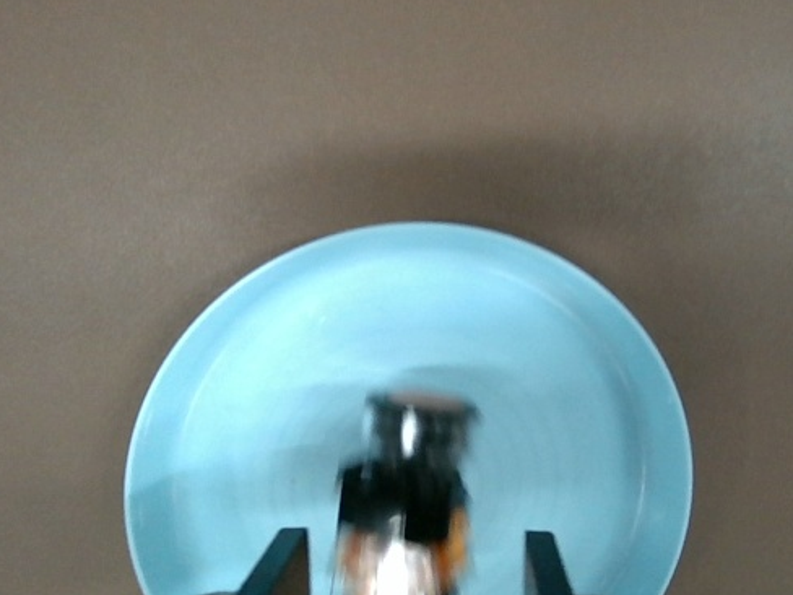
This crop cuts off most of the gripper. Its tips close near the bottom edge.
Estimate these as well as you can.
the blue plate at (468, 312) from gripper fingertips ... 8.3 cm
